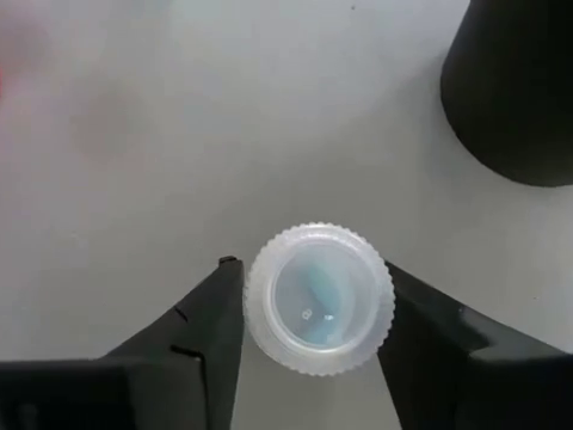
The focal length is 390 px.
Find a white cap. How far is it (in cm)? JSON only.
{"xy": [320, 284], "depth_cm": 8.6}
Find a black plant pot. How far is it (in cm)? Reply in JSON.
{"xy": [550, 75], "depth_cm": 10.3}
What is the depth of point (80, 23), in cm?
16.5
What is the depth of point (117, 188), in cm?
14.7
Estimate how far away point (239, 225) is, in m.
0.147
